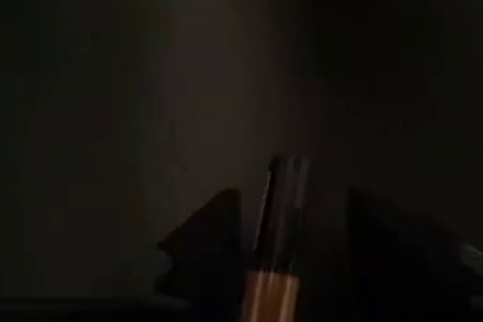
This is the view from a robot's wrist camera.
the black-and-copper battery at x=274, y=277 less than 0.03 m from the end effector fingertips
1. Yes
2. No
1. Yes
